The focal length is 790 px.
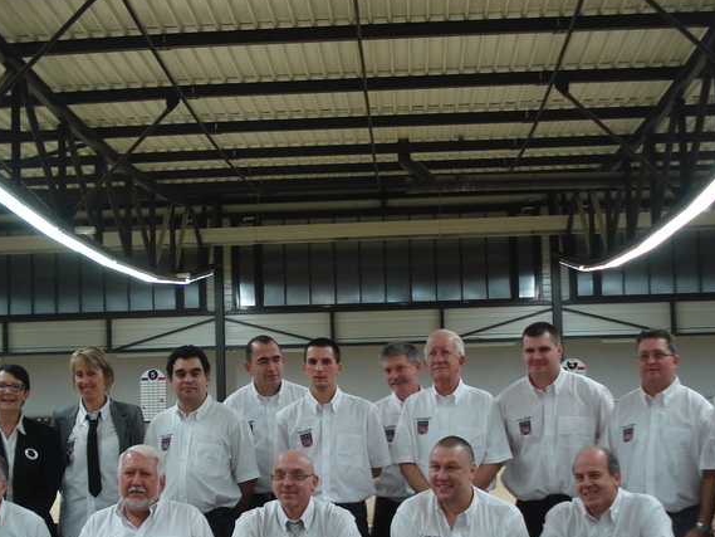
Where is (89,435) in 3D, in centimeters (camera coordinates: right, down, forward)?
(-159, 99, 457)

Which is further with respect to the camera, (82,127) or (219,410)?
(82,127)

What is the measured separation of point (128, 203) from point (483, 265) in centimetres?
808

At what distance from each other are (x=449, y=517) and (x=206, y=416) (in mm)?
1647

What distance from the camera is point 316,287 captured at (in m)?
18.1

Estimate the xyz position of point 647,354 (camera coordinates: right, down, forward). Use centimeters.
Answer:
(164, 49, 457)

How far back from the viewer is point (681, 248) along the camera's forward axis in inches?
719

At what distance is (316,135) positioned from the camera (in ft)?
40.1

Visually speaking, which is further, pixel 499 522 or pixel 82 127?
pixel 82 127

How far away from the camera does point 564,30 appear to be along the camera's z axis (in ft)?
26.9

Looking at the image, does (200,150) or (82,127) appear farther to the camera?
(200,150)

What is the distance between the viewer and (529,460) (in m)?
4.68

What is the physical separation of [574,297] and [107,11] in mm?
13053

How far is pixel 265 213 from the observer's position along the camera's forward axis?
1778cm

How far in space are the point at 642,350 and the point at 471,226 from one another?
33.5 feet

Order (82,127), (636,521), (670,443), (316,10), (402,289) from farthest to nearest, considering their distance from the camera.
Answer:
(402,289) → (82,127) → (316,10) → (670,443) → (636,521)

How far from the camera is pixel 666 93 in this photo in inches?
414

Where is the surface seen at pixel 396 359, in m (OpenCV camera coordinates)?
(0.26, 0.60, 5.26)

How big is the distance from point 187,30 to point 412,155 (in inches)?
233

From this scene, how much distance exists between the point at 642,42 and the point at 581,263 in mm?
5184

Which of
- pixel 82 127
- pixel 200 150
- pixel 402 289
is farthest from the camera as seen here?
pixel 402 289

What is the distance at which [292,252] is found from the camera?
59.9 ft

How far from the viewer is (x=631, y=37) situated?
8978mm
